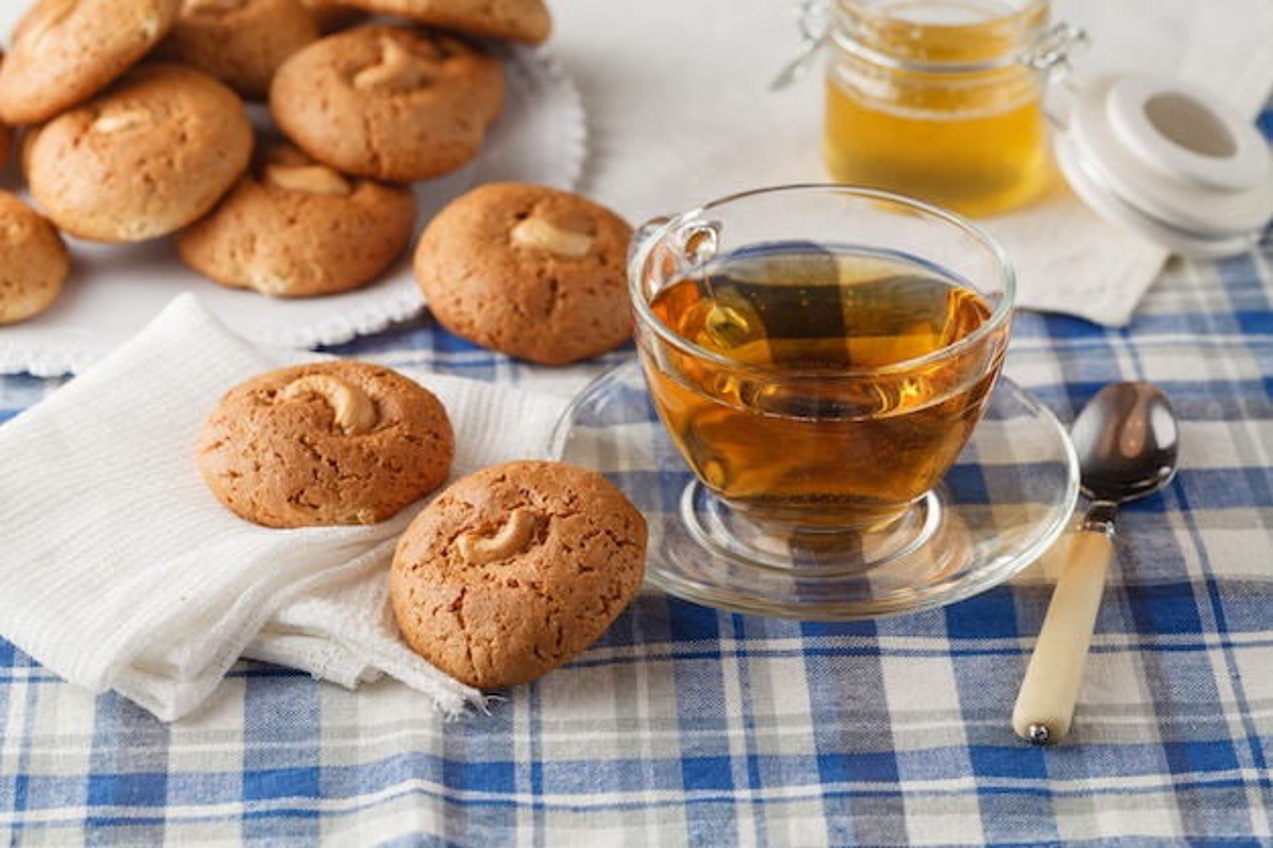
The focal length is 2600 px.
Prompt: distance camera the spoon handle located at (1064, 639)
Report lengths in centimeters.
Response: 64.6

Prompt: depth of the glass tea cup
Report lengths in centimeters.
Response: 68.5

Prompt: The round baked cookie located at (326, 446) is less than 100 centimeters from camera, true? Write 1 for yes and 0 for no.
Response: 1

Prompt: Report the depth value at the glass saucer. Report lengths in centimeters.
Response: 66.5

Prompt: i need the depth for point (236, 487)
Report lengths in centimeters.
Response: 68.1

